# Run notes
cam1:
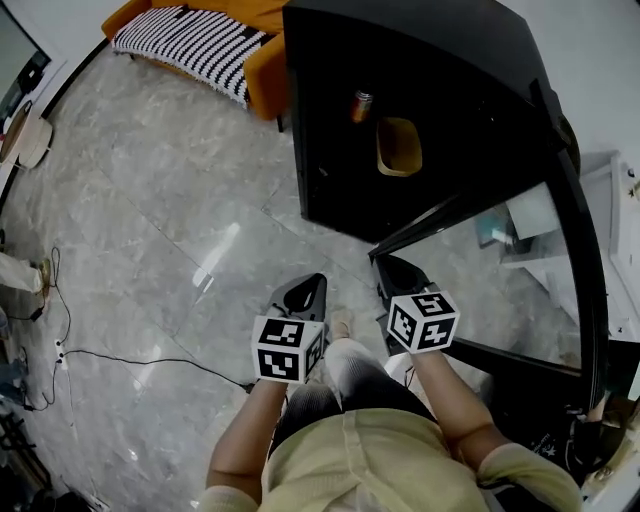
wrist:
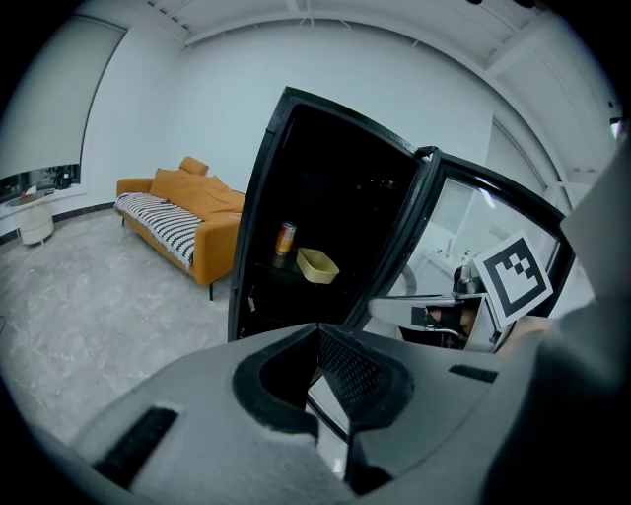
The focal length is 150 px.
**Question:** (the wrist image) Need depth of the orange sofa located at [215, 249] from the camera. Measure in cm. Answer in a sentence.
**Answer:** The depth is 76.3 centimetres.

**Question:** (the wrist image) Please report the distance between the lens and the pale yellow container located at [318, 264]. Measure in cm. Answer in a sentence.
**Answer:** It's roughly 56.2 centimetres from the lens.

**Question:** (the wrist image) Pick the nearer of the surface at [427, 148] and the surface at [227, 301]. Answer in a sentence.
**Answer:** Pretty sure it's the surface at [427, 148].

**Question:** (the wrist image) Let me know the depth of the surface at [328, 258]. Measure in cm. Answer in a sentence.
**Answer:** It's 54.1 centimetres away.

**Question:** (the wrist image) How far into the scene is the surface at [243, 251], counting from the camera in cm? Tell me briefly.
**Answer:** Close to 33.5 centimetres.

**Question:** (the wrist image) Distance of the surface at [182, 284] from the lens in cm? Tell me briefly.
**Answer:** Maybe 86.1 centimetres.

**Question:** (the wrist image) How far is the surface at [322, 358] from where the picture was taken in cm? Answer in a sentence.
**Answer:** The surface at [322, 358] sits about 9.6 centimetres away.

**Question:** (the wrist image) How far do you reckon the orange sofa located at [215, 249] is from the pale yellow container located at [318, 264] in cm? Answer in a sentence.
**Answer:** The distance is about 62.2 centimetres.

